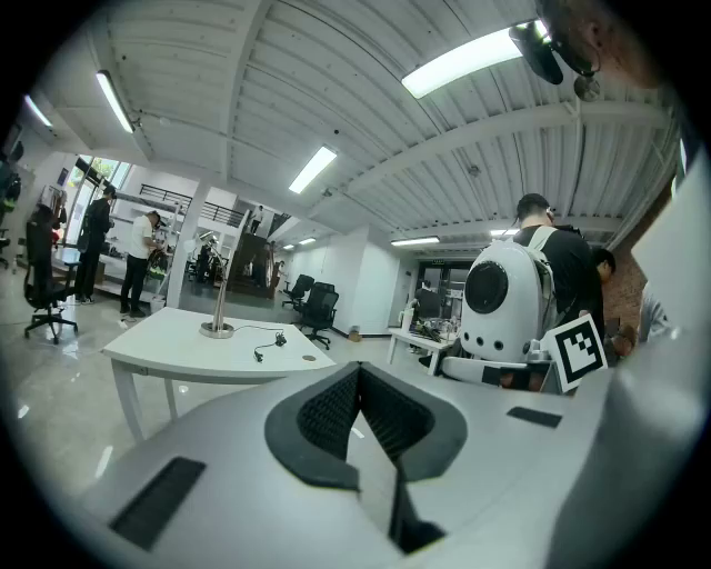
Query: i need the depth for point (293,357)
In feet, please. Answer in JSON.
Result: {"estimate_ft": 2.1}
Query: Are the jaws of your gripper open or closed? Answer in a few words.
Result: Partly open
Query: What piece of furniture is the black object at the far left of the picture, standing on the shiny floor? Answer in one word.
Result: Chair
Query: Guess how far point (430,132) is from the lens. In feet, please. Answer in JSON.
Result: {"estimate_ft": 4.5}
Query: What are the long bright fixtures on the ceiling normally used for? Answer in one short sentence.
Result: They are used to light up the room.
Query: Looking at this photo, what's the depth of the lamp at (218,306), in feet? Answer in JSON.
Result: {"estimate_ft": 1.9}
